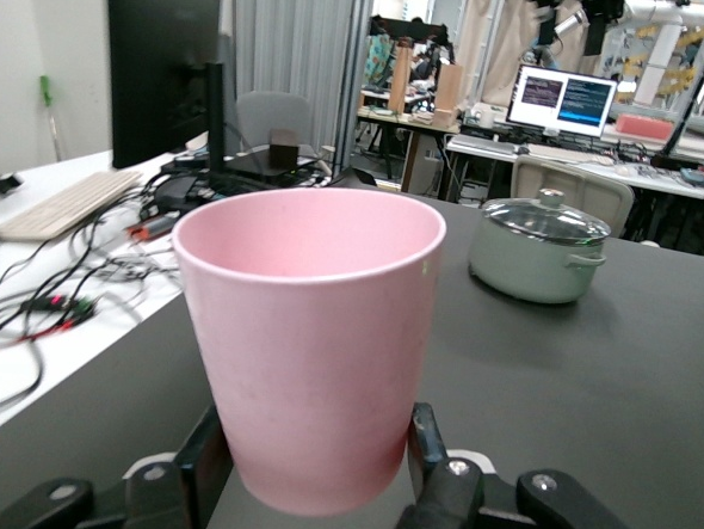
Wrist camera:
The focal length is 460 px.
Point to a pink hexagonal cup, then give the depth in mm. not in the image
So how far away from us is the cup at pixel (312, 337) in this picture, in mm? 96 mm
